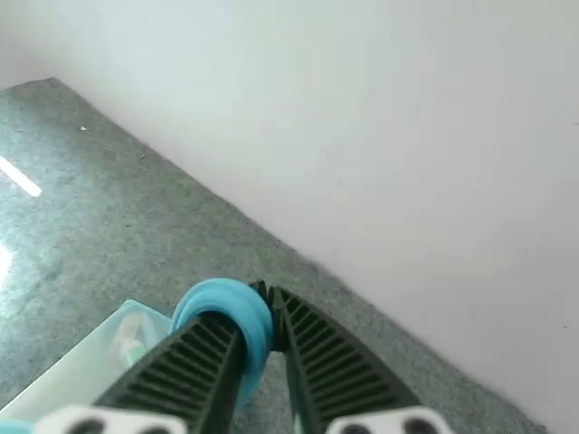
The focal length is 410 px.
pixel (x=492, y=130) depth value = 34.8 centimeters
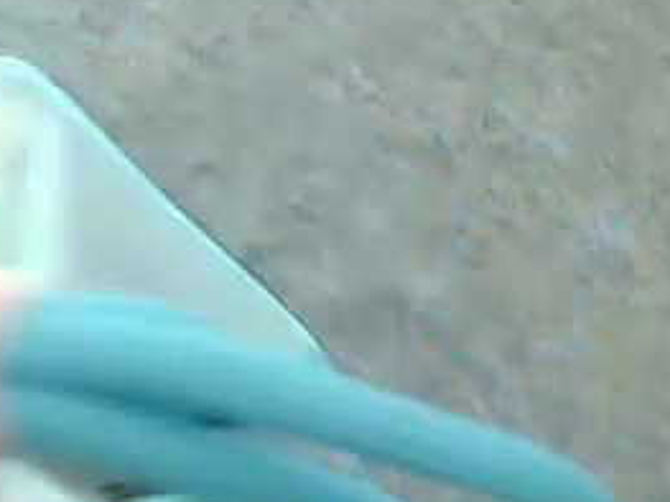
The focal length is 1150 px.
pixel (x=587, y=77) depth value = 35.6 centimeters
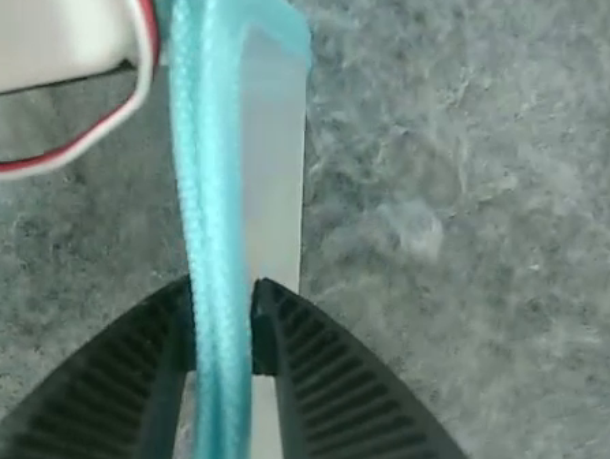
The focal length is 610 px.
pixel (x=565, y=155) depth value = 22.2 centimeters
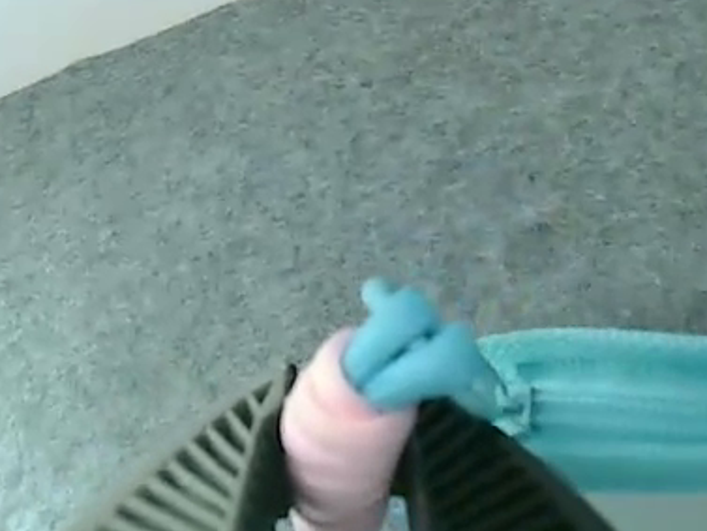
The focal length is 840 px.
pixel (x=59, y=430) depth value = 32.6 centimeters
